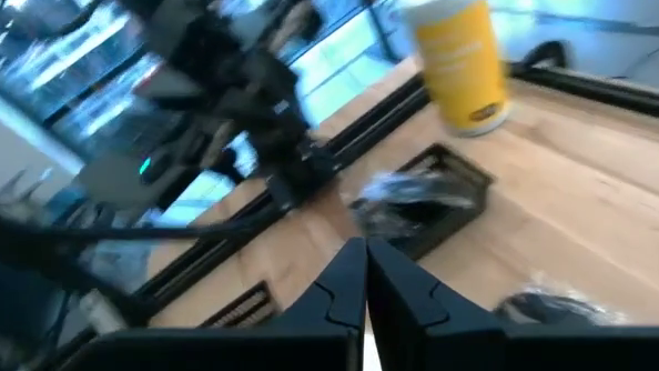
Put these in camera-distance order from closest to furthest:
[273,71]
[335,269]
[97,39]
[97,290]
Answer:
[335,269]
[273,71]
[97,290]
[97,39]

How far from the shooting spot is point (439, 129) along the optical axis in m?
0.579

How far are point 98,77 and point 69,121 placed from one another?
46.6 cm

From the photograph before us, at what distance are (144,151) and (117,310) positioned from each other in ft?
1.626

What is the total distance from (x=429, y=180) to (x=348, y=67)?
8.952 feet

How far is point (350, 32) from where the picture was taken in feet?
11.321

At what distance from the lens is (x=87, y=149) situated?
325.9 cm

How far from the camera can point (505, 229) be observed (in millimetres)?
407

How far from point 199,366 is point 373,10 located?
2.987 meters

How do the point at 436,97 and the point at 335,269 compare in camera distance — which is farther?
the point at 436,97

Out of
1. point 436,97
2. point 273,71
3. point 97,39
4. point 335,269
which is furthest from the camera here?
point 97,39

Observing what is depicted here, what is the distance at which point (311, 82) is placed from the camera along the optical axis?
314.7 cm

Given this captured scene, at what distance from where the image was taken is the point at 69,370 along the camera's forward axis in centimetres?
62.1

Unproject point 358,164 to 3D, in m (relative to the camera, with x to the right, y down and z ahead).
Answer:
(0.051, -0.035, 0.621)

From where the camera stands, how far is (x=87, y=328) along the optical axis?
2.156 feet

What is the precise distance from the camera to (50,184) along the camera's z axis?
7.859 ft

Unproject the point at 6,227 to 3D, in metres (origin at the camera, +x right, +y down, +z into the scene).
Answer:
(-0.415, 0.053, 0.463)

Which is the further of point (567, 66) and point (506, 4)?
point (506, 4)

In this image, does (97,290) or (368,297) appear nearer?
(368,297)

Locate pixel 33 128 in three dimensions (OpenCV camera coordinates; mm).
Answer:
(-2449, -473, 2991)

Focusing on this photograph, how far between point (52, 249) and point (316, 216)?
376mm

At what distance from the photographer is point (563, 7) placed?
2.118m

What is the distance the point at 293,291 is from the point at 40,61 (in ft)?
11.364
